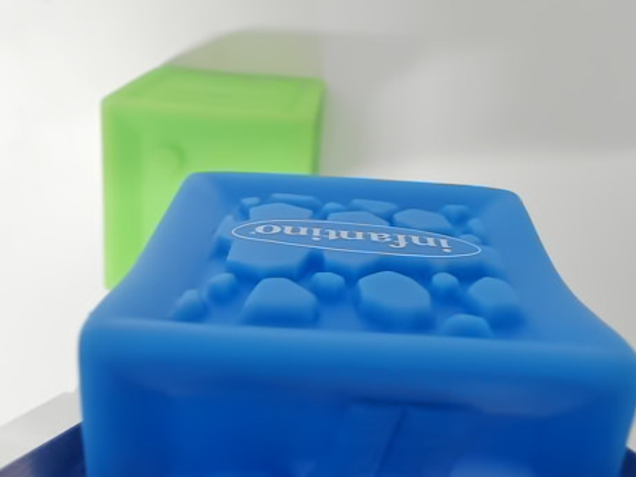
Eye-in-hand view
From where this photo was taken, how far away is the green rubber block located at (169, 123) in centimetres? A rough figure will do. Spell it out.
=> Eighteen centimetres.
